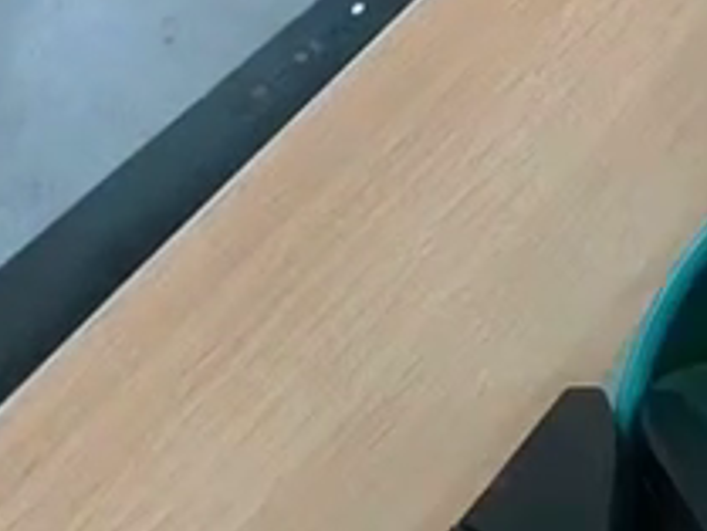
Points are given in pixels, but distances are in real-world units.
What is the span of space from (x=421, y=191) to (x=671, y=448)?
148 millimetres

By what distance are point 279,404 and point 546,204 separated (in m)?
0.068

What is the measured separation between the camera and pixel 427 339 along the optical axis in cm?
22.3

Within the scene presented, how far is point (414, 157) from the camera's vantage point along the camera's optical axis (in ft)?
0.765

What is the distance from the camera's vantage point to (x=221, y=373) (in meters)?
0.225

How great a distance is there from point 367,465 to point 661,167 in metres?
0.087

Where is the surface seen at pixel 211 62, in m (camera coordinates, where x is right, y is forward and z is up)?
(-0.158, 1.312, 0.236)

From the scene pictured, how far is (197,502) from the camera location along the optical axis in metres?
0.219

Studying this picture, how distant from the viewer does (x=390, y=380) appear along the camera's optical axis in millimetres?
222

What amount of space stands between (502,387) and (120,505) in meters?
0.077

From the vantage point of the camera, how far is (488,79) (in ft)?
0.776

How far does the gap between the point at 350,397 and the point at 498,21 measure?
0.289ft

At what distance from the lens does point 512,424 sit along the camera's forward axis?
217mm

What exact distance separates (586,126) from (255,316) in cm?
8.0

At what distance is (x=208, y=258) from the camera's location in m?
0.231

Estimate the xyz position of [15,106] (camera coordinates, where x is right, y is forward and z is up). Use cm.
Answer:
(-37.5, 131.9, 18.1)

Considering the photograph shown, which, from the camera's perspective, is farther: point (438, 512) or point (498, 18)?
point (498, 18)

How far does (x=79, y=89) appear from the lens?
131.8 cm

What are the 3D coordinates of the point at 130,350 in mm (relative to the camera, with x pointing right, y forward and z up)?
(-43, 228, -17)
